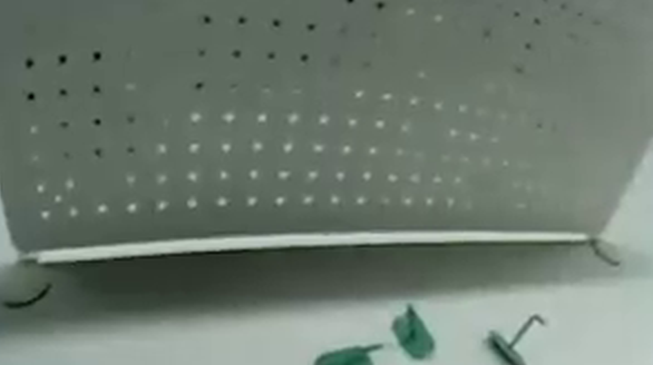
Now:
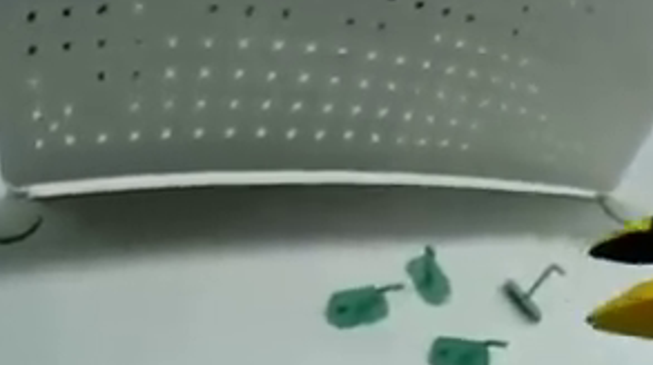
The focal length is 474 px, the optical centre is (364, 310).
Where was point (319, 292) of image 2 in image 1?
[308, 353]
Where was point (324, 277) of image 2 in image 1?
[314, 337]
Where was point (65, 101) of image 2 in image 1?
[67, 175]
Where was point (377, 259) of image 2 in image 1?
[366, 317]
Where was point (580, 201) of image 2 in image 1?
[571, 246]
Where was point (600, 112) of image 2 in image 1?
[584, 157]
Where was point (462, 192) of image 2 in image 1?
[451, 246]
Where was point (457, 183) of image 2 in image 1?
[446, 237]
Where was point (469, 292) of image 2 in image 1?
[452, 346]
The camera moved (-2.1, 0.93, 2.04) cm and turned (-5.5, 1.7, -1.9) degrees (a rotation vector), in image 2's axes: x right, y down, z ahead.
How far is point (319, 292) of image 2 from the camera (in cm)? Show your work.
Match in image 1: (308, 353)
Lens distortion: small
With the camera's turn undone = (308, 353) rotated by (5.5, -1.7, 1.9) degrees = (293, 305)
Disparity in x = 293 - 319 = -26 px
Pixels from centre = 293 - 364 = -71 px
Depth = (focal length * move right - pixels from centre * move ahead) / disparity = (474 * (-2.1) - (-71) * 2.04) / (-26) = (-995.4 - (-144.84)) / (-26) = -850.56 / (-26) = 32.7 cm
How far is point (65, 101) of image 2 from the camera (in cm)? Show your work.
Match in image 1: (67, 175)
Lens distortion: too large to triangulate
Estimated depth: about 26.8 cm
